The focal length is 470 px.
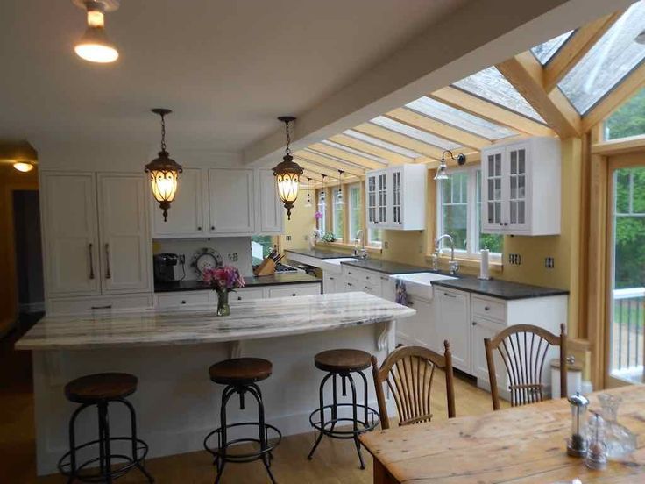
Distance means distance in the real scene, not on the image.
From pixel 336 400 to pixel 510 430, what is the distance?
1.73m

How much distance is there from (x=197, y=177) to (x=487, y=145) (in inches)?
121

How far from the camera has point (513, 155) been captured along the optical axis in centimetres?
409

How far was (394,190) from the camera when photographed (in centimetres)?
593

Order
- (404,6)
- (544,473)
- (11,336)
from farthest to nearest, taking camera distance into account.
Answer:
(11,336) > (404,6) > (544,473)

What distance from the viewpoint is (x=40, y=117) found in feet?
11.7

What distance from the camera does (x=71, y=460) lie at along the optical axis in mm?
2570

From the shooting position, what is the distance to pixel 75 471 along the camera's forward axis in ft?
8.88

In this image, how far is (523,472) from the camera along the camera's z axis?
1494mm

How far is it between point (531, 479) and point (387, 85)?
187 centimetres

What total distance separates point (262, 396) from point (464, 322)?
1.98m

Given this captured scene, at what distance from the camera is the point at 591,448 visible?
154cm

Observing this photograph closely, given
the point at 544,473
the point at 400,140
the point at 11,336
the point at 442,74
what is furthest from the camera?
the point at 11,336

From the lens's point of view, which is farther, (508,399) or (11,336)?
(11,336)

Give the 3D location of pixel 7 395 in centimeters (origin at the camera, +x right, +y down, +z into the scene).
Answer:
(-280, 136, 420)

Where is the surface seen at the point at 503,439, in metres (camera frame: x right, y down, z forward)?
(0.66, 0.72, 1.71)

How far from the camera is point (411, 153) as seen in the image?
576cm

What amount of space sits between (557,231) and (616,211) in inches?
17.8

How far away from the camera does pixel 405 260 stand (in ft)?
20.9

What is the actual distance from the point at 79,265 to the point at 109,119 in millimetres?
1790

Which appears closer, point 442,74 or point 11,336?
point 442,74

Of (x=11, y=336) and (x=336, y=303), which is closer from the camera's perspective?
(x=336, y=303)

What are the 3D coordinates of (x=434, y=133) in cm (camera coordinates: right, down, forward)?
(110, -106, 464)
